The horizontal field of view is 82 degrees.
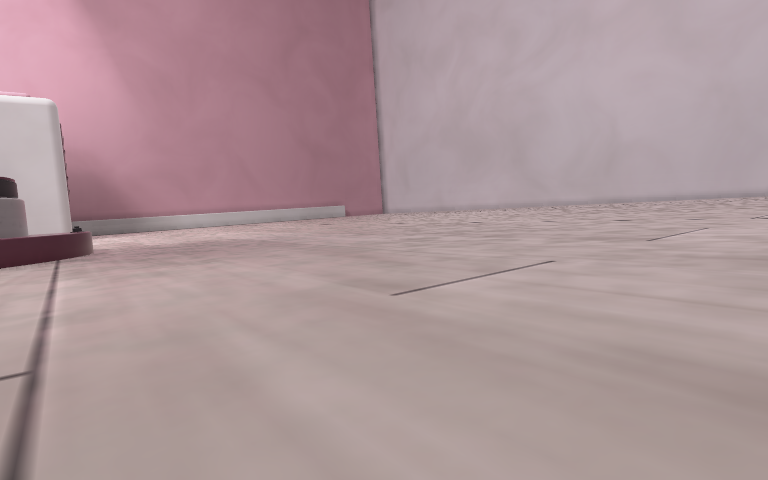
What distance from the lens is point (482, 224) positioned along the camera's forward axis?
3.458ft

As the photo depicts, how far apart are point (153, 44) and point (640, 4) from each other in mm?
2704

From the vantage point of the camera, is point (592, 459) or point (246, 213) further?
point (246, 213)

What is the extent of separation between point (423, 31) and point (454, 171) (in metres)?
1.059

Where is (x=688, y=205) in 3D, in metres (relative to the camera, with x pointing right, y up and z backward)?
(0.942, 0.107, -1.363)

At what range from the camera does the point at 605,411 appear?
0.115 meters

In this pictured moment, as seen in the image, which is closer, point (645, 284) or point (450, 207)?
point (645, 284)

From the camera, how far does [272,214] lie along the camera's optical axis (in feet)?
10.346

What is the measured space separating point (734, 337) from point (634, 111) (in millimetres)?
2291

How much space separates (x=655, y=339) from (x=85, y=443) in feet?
0.623

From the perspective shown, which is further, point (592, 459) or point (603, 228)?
point (603, 228)

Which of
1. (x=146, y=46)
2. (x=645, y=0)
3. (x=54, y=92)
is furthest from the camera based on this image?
(x=146, y=46)

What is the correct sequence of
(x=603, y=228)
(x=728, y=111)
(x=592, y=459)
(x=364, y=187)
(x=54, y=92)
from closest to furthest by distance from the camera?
(x=592, y=459) < (x=603, y=228) < (x=728, y=111) < (x=54, y=92) < (x=364, y=187)

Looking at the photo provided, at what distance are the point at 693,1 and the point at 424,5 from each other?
178.2cm

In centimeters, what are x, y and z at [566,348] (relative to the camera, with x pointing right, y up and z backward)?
(6.8, -4.0, -16.4)

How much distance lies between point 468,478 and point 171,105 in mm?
3164

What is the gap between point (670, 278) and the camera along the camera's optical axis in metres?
0.279

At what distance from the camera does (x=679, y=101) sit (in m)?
1.938

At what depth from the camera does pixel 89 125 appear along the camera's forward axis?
254.8 centimetres

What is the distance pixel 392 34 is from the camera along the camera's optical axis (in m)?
3.479

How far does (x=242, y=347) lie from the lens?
192 mm

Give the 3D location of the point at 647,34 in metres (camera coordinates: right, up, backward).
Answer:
(1.204, 0.939, -2.014)

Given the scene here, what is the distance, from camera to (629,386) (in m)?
0.129
